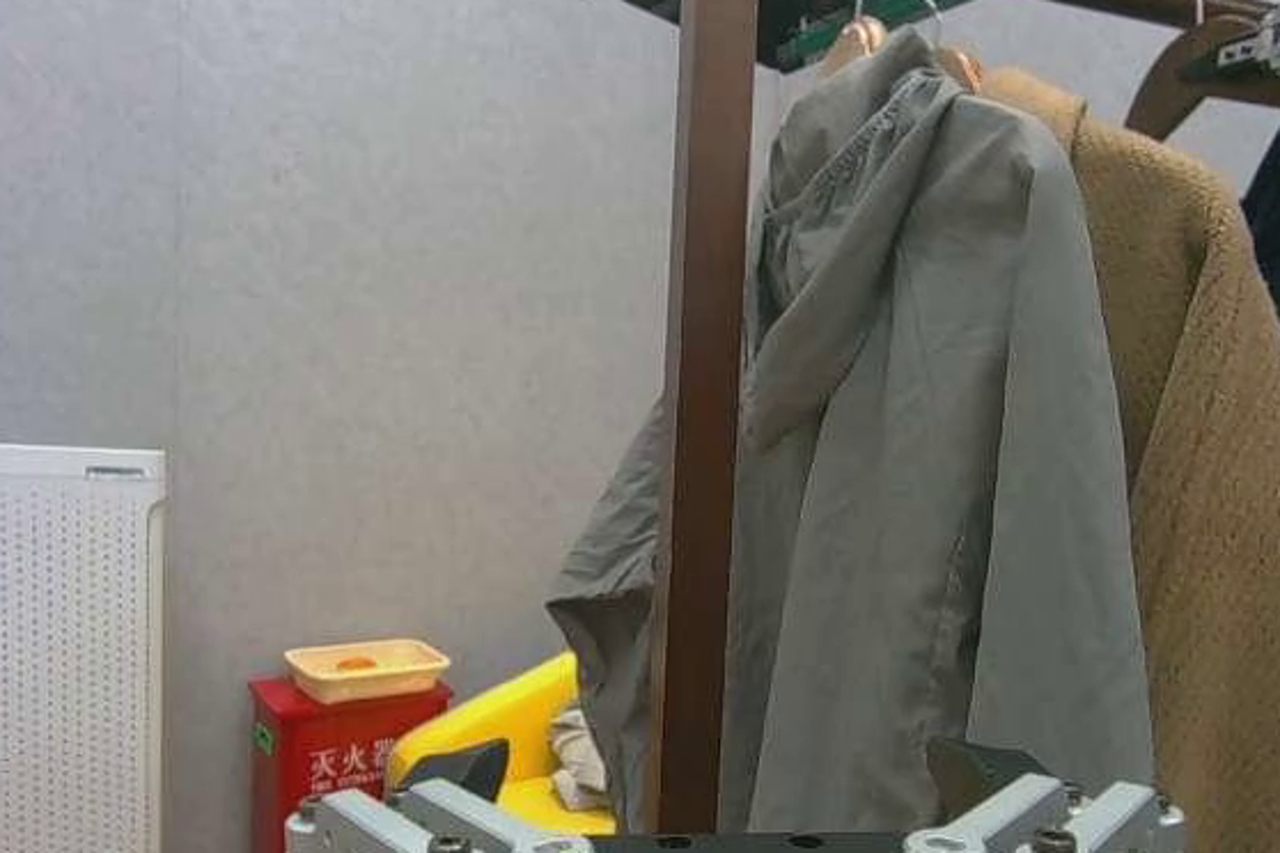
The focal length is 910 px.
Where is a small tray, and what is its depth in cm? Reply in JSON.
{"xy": [368, 666], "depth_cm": 184.0}
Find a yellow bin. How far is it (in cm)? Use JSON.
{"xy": [533, 707], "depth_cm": 187.3}
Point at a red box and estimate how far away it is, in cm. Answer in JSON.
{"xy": [349, 730], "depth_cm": 173.2}
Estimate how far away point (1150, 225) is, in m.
0.366
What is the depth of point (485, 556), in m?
2.122
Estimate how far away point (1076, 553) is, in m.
0.310
